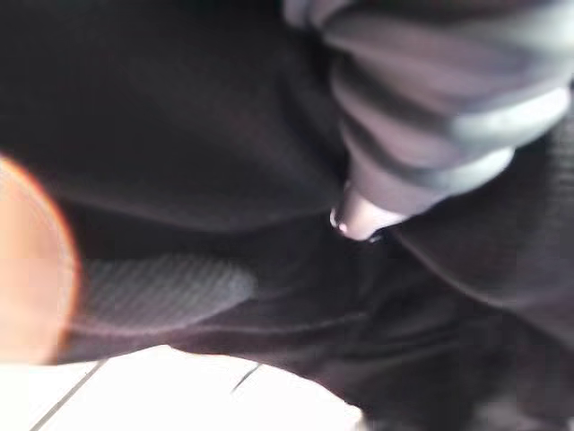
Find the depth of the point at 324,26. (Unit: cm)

6 centimetres.

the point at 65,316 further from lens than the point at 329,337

Nope.

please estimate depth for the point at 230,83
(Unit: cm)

I'd say 7 centimetres.

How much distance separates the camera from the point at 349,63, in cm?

Somewhere near 6 centimetres.

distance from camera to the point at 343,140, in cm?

8 centimetres from the camera.

